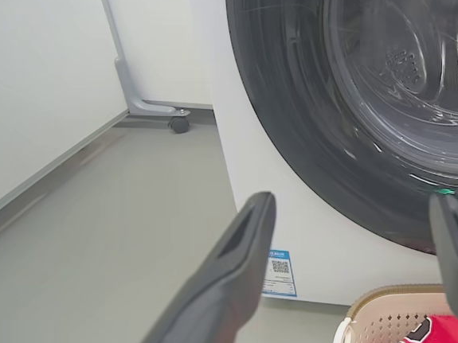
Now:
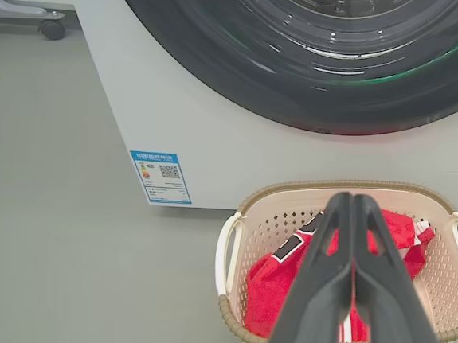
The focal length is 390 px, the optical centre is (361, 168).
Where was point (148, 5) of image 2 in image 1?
[281, 129]
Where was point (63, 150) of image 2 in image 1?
[185, 236]
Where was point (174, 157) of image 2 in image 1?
[286, 254]
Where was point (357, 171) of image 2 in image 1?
out of view
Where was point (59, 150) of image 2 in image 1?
[181, 236]
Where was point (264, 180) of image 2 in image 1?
[368, 278]
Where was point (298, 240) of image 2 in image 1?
out of view
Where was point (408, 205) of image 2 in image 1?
out of view
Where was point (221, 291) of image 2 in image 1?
out of view
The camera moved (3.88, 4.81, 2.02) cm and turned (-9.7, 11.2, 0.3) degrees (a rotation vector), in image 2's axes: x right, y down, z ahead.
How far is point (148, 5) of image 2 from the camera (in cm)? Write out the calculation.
In image 1: (281, 129)
Lens distortion: too large to triangulate
Estimated depth ≈ 37.5 cm
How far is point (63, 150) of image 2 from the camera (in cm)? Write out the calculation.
In image 1: (185, 236)
Lens distortion: too large to triangulate
Estimated depth ≈ 68.6 cm
